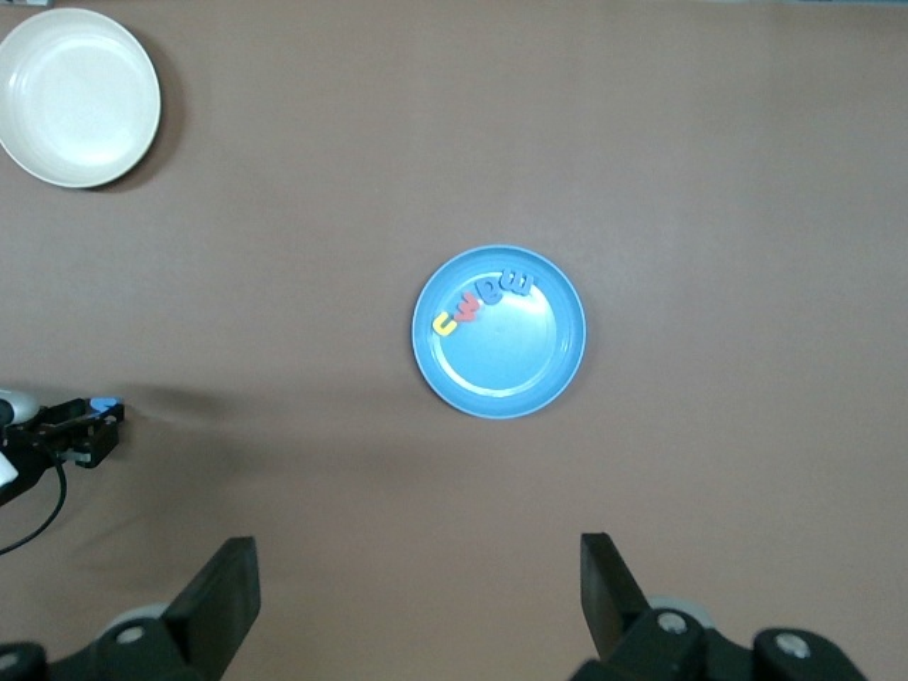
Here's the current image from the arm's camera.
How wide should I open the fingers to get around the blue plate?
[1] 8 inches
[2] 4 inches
1
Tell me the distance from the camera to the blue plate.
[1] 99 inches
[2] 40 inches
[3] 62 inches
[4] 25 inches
4
